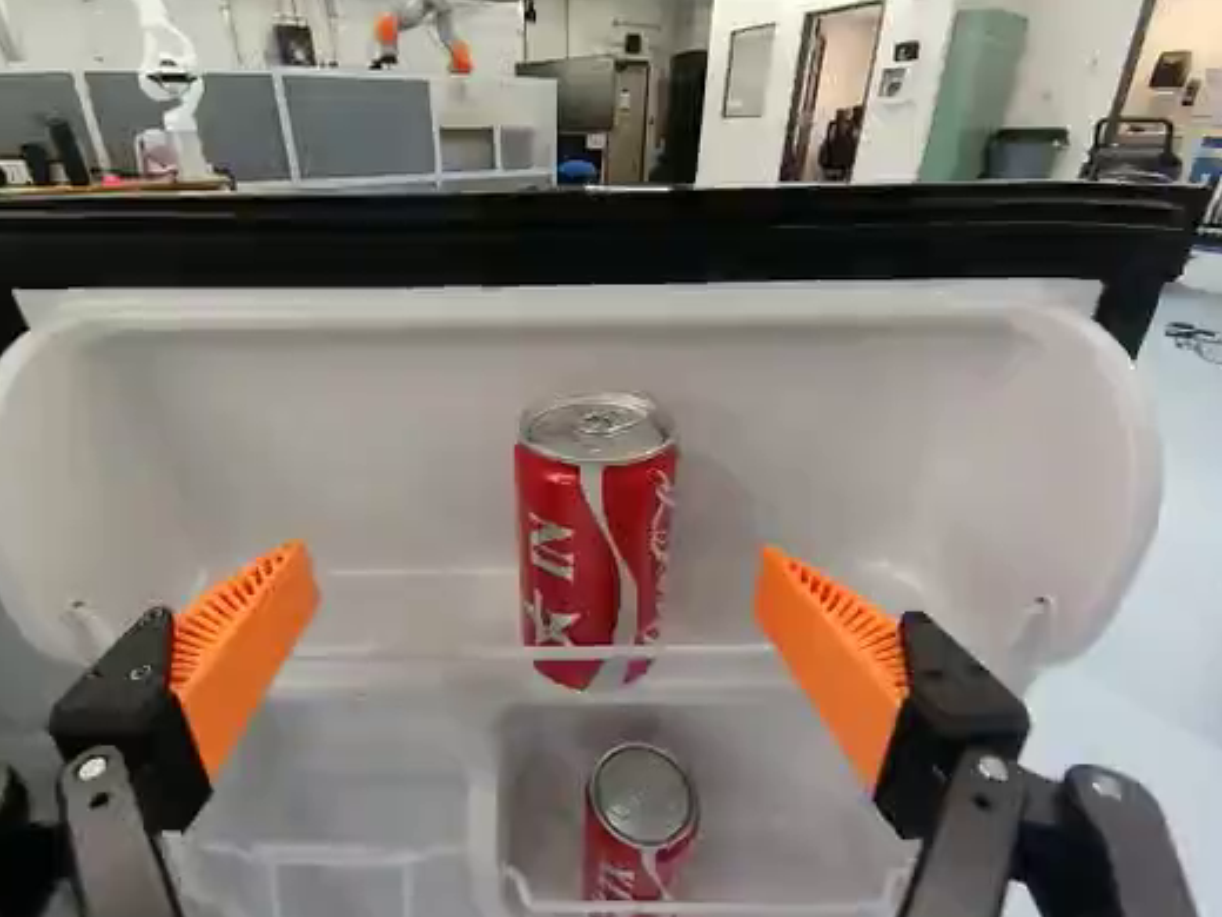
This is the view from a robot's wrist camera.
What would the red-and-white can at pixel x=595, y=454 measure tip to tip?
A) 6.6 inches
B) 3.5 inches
B

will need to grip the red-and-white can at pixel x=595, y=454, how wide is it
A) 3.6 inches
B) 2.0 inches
B

